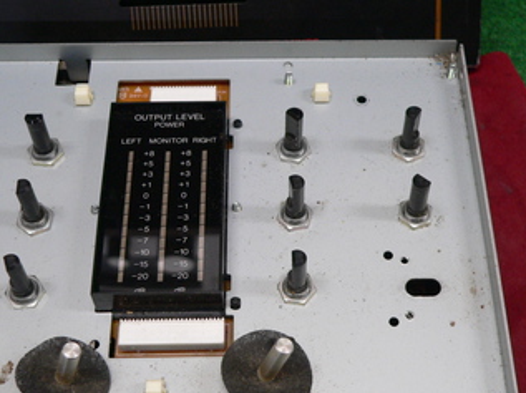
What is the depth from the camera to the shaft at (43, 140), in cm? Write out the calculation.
Opposite edges: (40, 113), (47, 166)
Actual size parallel to the image plane ≈ 1.9 cm
Size in the image = sqrt((47 - 40)^2 + (166 - 113)^2) = 53 px
Focal length ≈ 890 px
Depth = focal length * actual size / size in the image = 890 * 1.9 / 53 = 31.9 cm
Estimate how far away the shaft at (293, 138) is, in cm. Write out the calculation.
Opposite edges: (299, 108), (289, 161)
Actual size parallel to the image plane ≈ 1.9 cm
Size in the image = sqrt((299 - 289)^2 + (161 - 108)^2) = 54 px
Depth = focal length * actual size / size in the image = 890 * 1.9 / 54 = 31.3 cm
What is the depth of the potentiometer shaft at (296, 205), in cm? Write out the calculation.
Opposite edges: (289, 175), (299, 229)
Actual size parallel to the image plane ≈ 1.8 cm
Size in the image = sqrt((299 - 289)^2 + (229 - 175)^2) = 55 px
Depth = focal length * actual size / size in the image = 890 * 1.8 / 55 = 29.1 cm
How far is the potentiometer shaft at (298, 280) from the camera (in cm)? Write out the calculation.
Opposite edges: (292, 250), (304, 304)
Actual size parallel to the image plane ≈ 1.8 cm
Size in the image = sqrt((304 - 292)^2 + (304 - 250)^2) = 55 px
Depth = focal length * actual size / size in the image = 890 * 1.8 / 55 = 29.1 cm
